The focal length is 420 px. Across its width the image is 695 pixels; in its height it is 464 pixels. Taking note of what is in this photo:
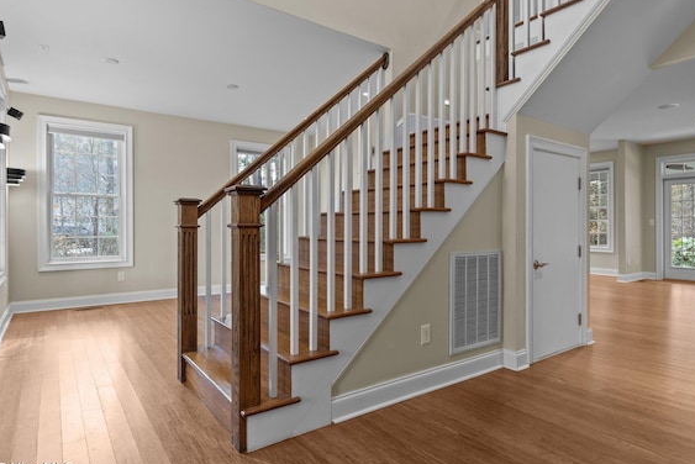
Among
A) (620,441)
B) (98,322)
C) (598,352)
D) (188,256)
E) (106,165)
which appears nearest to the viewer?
(620,441)

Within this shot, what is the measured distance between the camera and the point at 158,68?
4.26 metres

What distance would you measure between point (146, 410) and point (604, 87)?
403 cm

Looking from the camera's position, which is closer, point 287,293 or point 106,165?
point 287,293

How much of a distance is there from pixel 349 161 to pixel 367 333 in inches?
39.7

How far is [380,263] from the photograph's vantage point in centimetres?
249

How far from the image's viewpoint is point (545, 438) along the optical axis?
2119 mm

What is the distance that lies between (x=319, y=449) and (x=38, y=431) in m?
1.51

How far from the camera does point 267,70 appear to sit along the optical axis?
4356mm

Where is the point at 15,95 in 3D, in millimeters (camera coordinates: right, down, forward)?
(-3961, -1631, 5028)

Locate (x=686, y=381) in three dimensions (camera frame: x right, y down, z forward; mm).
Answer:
(2349, 1036, 2835)

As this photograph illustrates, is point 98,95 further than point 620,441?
Yes

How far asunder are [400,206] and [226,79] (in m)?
2.83

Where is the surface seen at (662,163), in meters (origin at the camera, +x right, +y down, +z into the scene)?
(6.18, -1.35, 8.02)

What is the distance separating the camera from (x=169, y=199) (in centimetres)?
608

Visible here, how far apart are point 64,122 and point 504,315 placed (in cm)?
559

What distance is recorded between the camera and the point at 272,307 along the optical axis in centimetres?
210

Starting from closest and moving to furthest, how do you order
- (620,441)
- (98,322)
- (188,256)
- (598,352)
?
(620,441) < (188,256) < (598,352) < (98,322)

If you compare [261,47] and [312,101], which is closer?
[261,47]

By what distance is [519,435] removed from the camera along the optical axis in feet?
7.08

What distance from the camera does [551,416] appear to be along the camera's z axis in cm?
236

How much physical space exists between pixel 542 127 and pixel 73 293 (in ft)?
18.9

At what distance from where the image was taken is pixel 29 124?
16.7 feet
